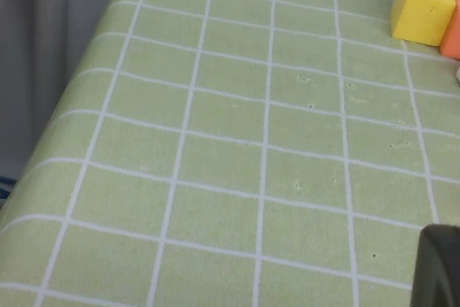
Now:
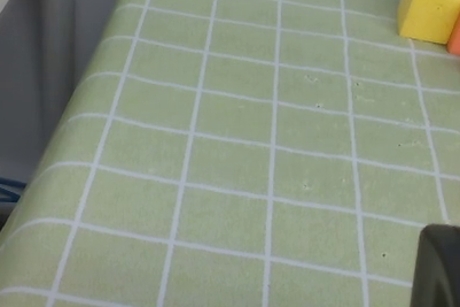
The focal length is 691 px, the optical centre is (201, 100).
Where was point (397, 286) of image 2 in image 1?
[387, 287]
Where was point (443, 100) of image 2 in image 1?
[435, 102]
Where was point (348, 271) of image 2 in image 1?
[338, 271]
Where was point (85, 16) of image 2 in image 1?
[78, 13]
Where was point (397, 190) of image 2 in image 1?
[388, 191]
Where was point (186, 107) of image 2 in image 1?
[178, 105]
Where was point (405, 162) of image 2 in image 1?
[396, 163]
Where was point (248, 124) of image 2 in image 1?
[240, 123]
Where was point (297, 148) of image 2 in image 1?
[289, 148]
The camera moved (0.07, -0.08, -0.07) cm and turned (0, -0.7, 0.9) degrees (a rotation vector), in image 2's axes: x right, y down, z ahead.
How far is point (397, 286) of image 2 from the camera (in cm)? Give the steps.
Match in image 1: (387, 287)
Lens distortion: small
With the camera's turn undone = (387, 287) rotated by (0, 0.7, -0.9) degrees = (399, 285)
Parallax in x = 399 - 397 = 2 px, too small to triangulate
Estimated depth ≈ 34.8 cm
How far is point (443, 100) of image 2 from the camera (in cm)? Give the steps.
Match in image 1: (435, 102)
Lens distortion: small
With the camera's turn undone = (435, 102) rotated by (0, 0.7, -0.9) degrees = (444, 98)
Parallax in y = 98 - 100 = -2 px, too small to triangulate
Estimated depth ≈ 47.4 cm
